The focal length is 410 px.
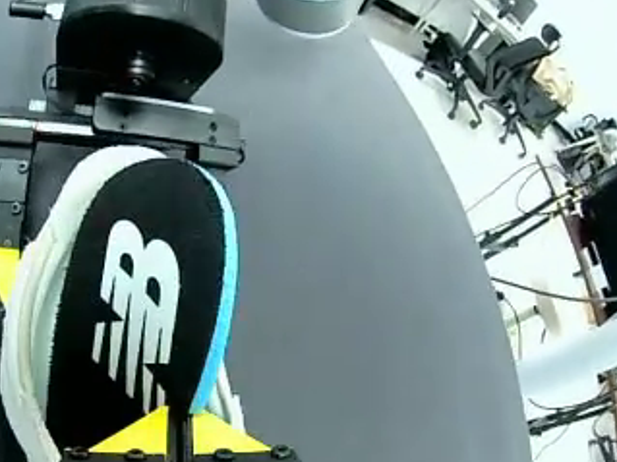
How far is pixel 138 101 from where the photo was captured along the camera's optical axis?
176 mm

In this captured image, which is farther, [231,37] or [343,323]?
[231,37]

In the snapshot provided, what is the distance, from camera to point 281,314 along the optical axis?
267mm

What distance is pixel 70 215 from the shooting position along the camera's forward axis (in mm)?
119

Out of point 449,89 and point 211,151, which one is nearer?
point 211,151

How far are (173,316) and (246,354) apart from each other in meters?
0.144

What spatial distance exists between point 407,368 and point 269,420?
0.133m

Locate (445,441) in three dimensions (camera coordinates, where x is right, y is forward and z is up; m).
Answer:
(0.129, 0.301, -0.169)

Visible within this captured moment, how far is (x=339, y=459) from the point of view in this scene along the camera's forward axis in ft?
0.787

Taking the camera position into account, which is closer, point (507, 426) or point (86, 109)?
point (86, 109)

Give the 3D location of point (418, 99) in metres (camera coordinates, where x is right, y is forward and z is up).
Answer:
(0.806, 2.671, 0.887)

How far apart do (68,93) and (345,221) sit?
0.789 feet

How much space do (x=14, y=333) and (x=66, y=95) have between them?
12.1cm

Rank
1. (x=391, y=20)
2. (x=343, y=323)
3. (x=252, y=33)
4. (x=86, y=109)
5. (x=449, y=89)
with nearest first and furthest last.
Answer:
(x=86, y=109) → (x=343, y=323) → (x=252, y=33) → (x=449, y=89) → (x=391, y=20)

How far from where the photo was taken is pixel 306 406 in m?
0.245

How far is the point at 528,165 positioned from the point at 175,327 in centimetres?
396.2

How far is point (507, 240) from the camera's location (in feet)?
4.290

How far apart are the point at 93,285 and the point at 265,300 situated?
0.164 metres

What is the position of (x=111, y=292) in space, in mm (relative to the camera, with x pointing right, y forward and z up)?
(-56, 107, -18)

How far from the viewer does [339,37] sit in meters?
0.560

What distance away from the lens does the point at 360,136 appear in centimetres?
43.4

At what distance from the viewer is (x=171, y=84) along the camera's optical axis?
0.549 ft

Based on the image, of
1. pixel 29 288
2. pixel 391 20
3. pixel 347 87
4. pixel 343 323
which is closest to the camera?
pixel 29 288
